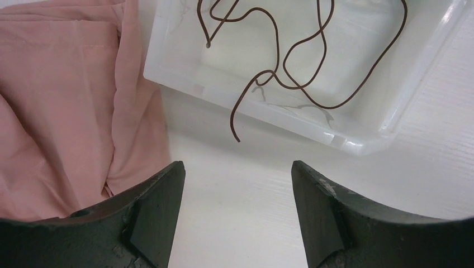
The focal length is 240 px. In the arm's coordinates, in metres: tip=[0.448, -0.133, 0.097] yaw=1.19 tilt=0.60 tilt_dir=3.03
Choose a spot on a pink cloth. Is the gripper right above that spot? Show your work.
Pink cloth: pixel (61, 100)
Going straight down, the gripper lands at: (254, 128)
Error right in the image ≈ -0.181 m
Error up in the image ≈ 0.026 m
Image right, in the arm's axes = (cos(yaw), sin(yaw)) = (cos(1.19), sin(1.19)) = (0.372, 0.928)
Image up, in the arm's axes = (-sin(yaw), cos(yaw)) = (-0.928, 0.372)
Move = error right × image right + error up × image up = -0.181 × (0.372, 0.928) + 0.026 × (-0.928, 0.372) = (-0.091, -0.158) m
Target = tip + move = (0.448, -0.133) + (-0.091, -0.158) = (0.357, -0.291) m
Length of the move = √((-0.091)² + (-0.158)²) = 0.182 m
Lined up (within 0.02 m)? 0.182 ≥ 0.02, so no
